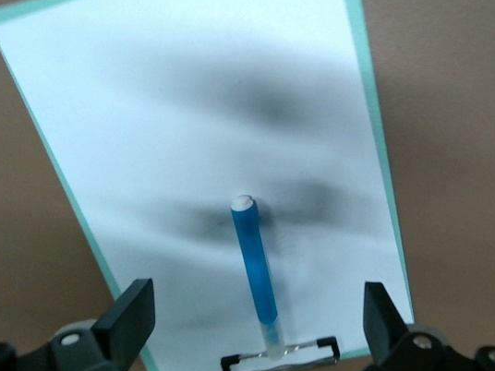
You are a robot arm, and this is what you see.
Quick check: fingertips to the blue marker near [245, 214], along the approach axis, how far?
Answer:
7.8 centimeters.
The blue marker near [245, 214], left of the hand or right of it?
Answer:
Left.
